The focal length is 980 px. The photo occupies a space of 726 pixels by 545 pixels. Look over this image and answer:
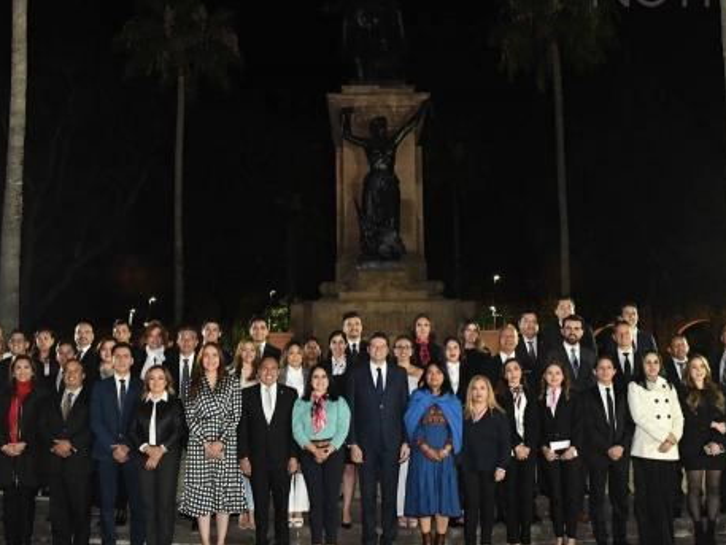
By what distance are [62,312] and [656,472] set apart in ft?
112

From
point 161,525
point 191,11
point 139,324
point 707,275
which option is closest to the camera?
point 161,525

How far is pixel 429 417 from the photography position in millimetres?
8292

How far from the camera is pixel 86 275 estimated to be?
37.6 metres

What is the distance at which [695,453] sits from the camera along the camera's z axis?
8524 mm

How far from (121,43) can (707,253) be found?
70.9 feet

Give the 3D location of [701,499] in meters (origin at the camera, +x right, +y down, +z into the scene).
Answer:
(2.98, 2.00, 8.64)

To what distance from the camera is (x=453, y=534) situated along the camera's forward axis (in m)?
9.07

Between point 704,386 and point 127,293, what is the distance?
33091 mm

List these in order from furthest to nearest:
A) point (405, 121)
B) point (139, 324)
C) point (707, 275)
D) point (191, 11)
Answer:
point (139, 324) > point (707, 275) > point (191, 11) > point (405, 121)

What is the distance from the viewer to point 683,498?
9.88 metres

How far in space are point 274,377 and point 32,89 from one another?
25944 millimetres

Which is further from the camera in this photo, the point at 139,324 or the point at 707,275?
the point at 139,324

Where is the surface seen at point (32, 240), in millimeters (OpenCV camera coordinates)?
(-10428, -1002, 31061)

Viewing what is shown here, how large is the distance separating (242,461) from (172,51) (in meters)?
23.0

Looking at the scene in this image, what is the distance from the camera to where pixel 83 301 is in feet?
131

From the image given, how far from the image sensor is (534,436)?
8.46m

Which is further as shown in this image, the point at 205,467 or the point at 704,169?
the point at 704,169

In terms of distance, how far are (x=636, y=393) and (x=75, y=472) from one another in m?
4.89

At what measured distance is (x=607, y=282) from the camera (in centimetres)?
3768

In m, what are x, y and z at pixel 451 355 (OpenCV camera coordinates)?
(0.81, 0.76, 8.98)

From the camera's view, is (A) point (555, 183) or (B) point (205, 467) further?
(A) point (555, 183)

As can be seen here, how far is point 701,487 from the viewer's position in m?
8.59
